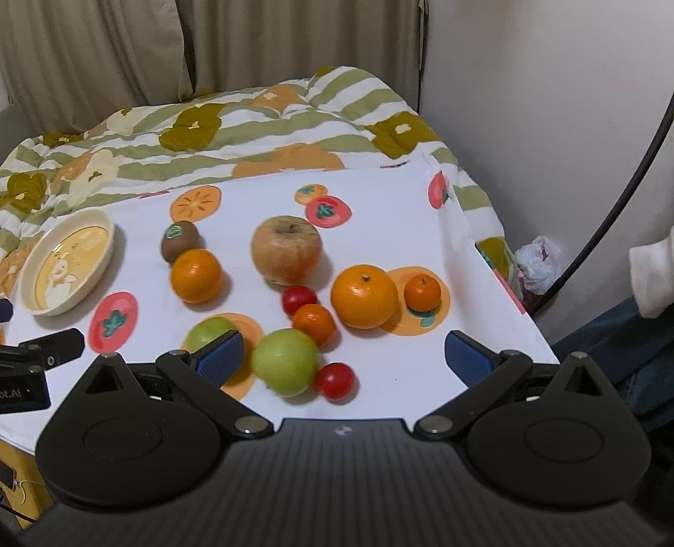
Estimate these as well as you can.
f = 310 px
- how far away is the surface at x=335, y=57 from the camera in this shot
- about 123.4 cm
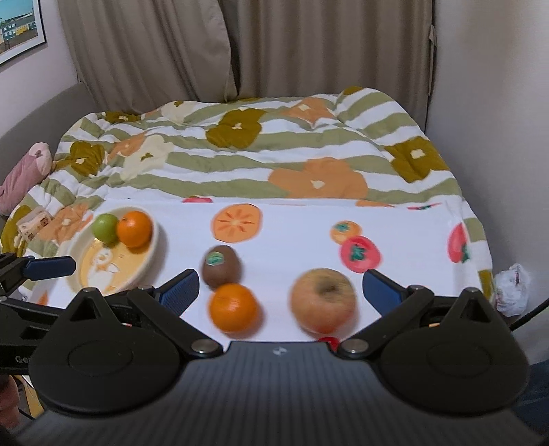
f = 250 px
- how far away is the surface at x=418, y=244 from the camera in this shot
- about 34.0 cm
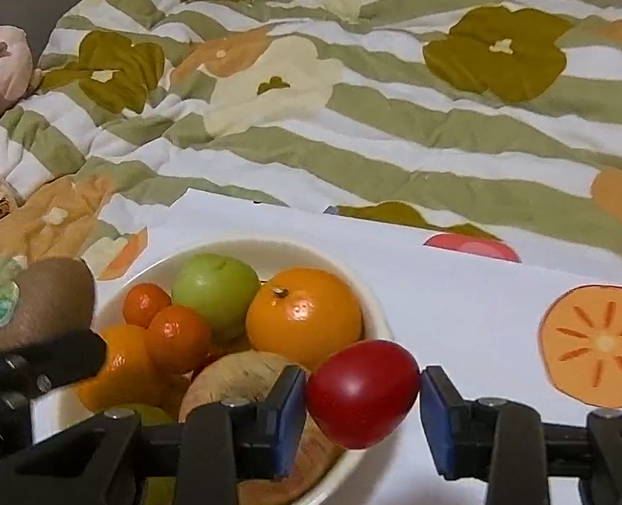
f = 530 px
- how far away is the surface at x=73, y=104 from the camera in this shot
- about 95.5 cm
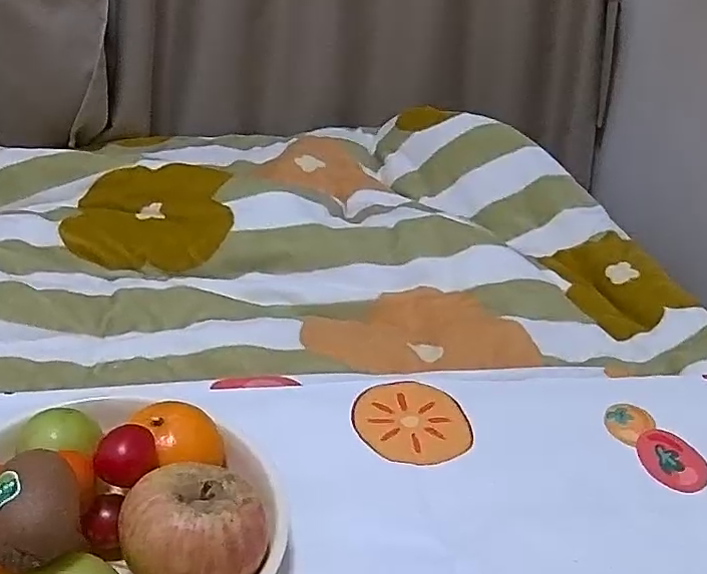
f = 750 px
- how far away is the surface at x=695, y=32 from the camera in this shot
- about 124.4 cm
